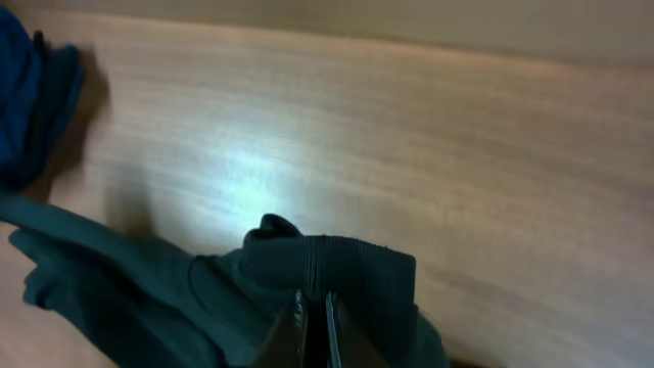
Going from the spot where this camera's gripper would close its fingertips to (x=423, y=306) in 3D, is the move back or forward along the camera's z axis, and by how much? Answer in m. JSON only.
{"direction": "forward", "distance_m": 0.206}

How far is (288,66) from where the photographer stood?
409 mm

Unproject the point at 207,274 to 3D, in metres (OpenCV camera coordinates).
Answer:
(-0.118, 0.093, 0.337)

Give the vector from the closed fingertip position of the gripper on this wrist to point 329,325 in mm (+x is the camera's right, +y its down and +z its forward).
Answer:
(1, -4, -24)

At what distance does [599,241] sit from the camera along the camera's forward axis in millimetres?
271

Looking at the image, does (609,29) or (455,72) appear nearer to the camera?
(609,29)

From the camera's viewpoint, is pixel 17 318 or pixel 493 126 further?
pixel 17 318

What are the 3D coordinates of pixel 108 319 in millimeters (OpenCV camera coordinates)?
(-238, 151, 363)

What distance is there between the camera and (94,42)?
21.56 inches

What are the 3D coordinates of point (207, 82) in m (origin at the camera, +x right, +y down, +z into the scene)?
(-0.156, -0.136, 0.446)

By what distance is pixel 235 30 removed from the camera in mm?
451

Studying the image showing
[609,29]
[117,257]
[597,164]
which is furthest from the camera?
[117,257]

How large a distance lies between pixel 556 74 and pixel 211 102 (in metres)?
0.389

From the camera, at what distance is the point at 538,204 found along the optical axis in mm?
290

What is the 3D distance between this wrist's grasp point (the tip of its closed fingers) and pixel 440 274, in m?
0.239

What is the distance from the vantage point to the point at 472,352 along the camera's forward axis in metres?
0.281

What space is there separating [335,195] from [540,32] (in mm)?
236

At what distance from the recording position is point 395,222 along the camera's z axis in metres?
0.326

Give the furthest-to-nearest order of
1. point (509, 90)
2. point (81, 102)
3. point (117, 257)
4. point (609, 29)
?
point (81, 102)
point (117, 257)
point (509, 90)
point (609, 29)

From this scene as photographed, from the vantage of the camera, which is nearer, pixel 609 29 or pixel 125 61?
pixel 609 29

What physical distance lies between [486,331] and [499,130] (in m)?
0.183

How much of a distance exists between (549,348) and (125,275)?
0.421 metres

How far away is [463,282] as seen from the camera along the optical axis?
29.5cm

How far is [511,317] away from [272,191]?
0.854ft

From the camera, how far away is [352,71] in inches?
14.97

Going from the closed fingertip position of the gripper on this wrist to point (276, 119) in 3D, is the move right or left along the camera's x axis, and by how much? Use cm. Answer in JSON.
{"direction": "left", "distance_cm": 5.6}

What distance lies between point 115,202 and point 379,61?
15.38 inches
